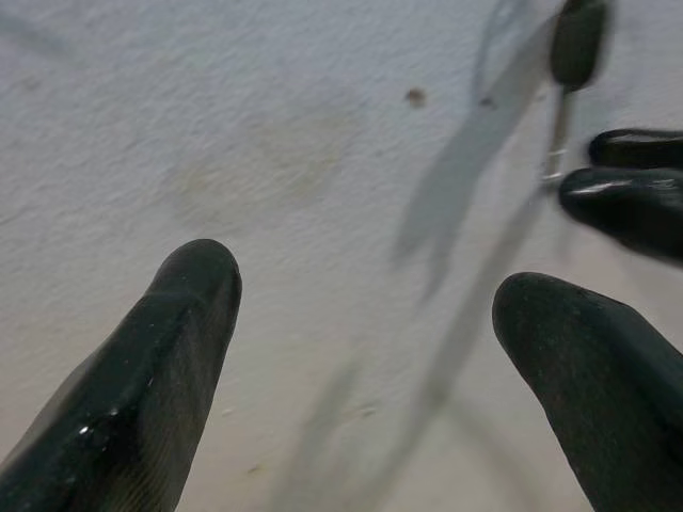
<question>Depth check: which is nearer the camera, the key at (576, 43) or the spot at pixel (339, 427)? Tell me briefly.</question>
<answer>The closer one is the key at (576, 43).</answer>
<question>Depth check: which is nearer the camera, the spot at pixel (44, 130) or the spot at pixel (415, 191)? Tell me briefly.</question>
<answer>The closer one is the spot at pixel (44, 130).</answer>
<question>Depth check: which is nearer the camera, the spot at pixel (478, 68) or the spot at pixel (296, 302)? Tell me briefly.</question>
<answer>The closer one is the spot at pixel (478, 68).</answer>
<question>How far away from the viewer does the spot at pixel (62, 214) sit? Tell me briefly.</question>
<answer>150mm.</answer>
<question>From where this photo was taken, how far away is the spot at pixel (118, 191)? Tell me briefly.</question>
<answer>I'd say 153mm.</answer>
